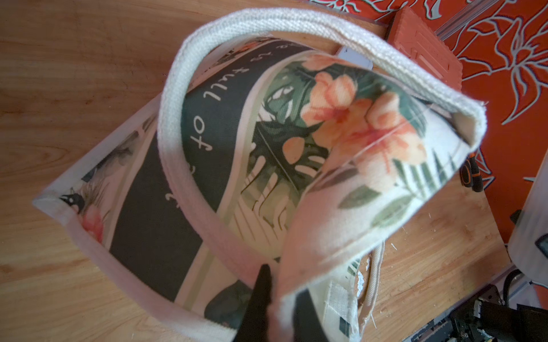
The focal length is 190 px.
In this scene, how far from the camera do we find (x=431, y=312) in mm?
393

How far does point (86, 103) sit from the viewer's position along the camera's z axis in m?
0.255

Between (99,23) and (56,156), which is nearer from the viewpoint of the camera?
(56,156)

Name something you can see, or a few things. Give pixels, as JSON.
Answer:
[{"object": "floral panel", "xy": [349, 124]}, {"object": "thick white handle", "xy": [174, 96]}]

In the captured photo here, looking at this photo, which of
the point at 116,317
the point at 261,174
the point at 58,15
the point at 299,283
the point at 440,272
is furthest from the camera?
the point at 440,272

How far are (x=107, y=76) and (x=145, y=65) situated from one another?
0.052 metres

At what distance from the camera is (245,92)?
0.142 m

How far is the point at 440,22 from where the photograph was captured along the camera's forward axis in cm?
66.6

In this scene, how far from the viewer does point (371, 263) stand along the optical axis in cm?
36.2

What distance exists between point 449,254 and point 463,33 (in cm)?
70.4

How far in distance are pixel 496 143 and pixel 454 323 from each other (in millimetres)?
546

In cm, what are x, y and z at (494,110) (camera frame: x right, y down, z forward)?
(69.6, -16.3, 61.4)

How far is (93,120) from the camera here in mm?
254

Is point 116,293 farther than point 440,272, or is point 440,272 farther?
point 440,272

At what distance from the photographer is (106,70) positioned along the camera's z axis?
0.895ft

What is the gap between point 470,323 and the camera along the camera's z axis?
412mm

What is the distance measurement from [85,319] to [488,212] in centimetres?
88.8

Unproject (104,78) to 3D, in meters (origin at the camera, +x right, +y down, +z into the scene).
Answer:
(-0.243, -0.114, 0.269)
